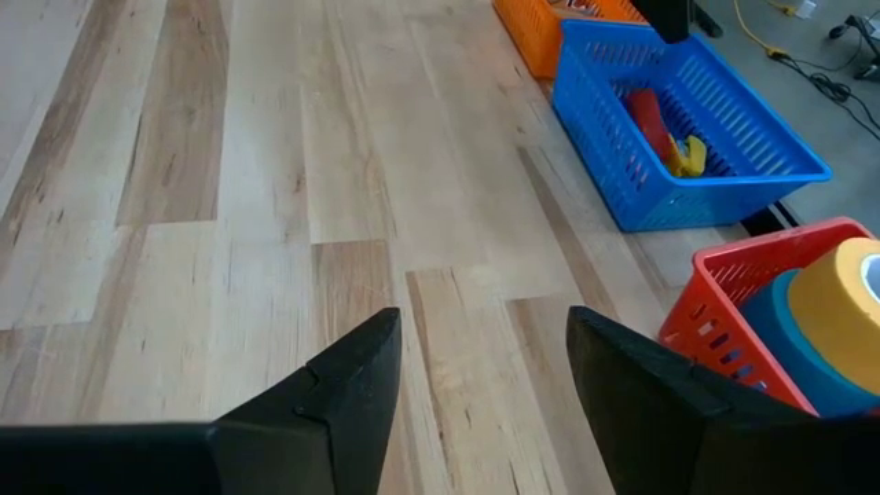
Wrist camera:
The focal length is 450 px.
Based on this wrist cam shot, is the tape located at (835, 286) left of where the TCP is now?
No.

Based on this wrist cam shot, is the orange basket located at (532, 26) left of where the TCP is now?
No.

Based on this wrist cam shot, is the red basket located at (707, 332) left of where the TCP is now?
No.

Quick one: in the hand's frame, is the orange basket located at (532, 26) up or down from the tool line, and how far?
95mm up.

find the forward offset of the red basket located at (707, 332) from the fingertips along the gripper's pointing direction
69mm.

how far ahead along the gripper direction is the orange basket located at (532, 26)
279mm.

Along the gripper's pointing direction, would the tape located at (835, 286) lie beyond a 28mm advance?
Yes.

